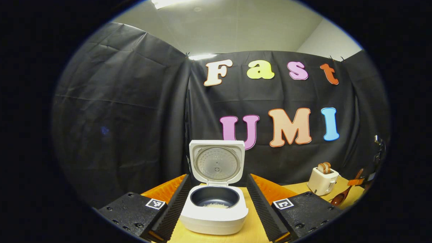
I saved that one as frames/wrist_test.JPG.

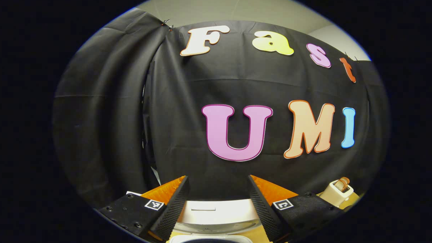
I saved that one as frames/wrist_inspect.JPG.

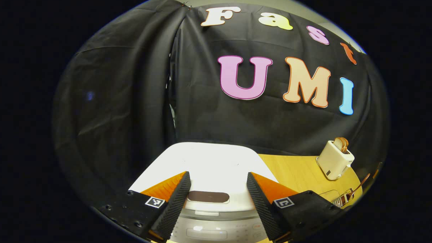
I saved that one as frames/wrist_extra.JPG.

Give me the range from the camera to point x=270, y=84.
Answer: Around 51.6 centimetres
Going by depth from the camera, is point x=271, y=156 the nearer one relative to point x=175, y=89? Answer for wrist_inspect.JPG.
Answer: Yep
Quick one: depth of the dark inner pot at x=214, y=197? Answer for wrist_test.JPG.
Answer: Around 41.1 centimetres
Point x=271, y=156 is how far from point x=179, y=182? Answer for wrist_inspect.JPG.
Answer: Around 43.1 centimetres
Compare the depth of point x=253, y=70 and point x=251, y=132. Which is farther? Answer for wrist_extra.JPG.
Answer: Point x=251, y=132
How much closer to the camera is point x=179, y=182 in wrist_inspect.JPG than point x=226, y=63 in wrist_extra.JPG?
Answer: 44.0 centimetres
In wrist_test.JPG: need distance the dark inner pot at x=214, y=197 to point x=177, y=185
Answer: Around 42.5 centimetres
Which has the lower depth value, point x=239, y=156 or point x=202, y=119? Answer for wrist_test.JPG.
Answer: Point x=239, y=156
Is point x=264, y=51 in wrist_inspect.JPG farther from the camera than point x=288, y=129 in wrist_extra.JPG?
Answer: Nope
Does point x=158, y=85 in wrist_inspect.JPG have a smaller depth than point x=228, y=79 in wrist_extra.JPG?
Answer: Yep
